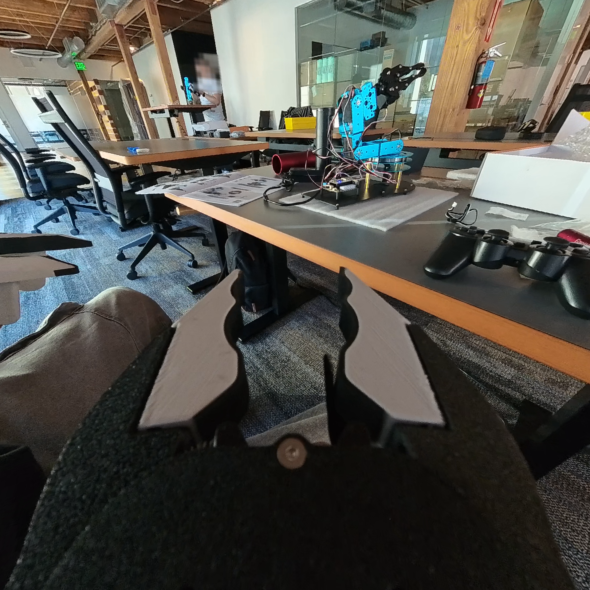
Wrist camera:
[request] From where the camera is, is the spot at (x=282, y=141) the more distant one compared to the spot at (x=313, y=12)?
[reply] nope
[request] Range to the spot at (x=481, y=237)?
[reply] about 0.27 meters
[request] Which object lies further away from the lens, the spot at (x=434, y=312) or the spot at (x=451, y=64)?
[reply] the spot at (x=451, y=64)
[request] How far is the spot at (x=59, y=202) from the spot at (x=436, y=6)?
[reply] about 5.91 meters
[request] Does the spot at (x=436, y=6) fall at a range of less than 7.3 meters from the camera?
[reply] yep
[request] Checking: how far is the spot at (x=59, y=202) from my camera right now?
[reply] about 3.45 meters
